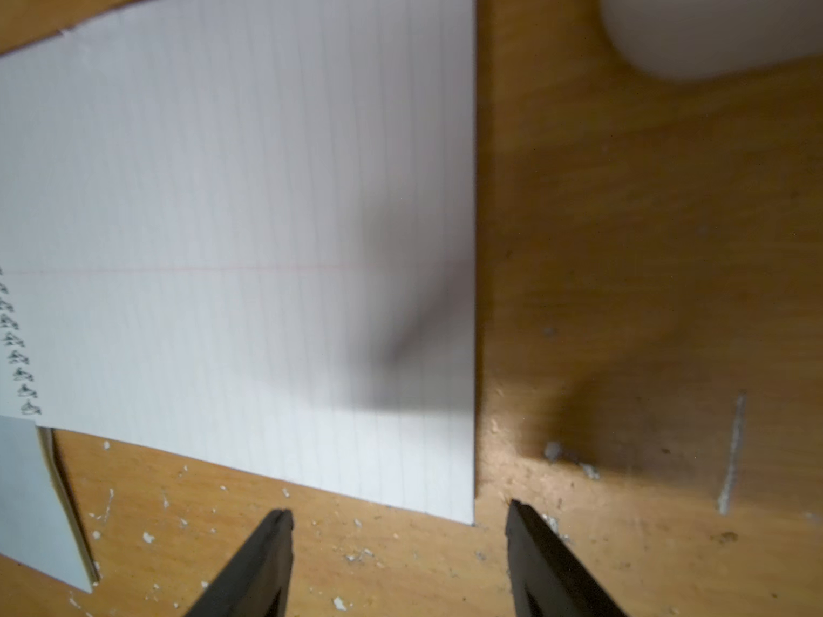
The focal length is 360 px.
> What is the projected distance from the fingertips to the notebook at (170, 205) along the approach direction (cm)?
Approximately 7.0 centimetres.
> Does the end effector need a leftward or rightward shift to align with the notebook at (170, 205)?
Left.
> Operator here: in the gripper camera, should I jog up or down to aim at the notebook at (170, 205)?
Up.
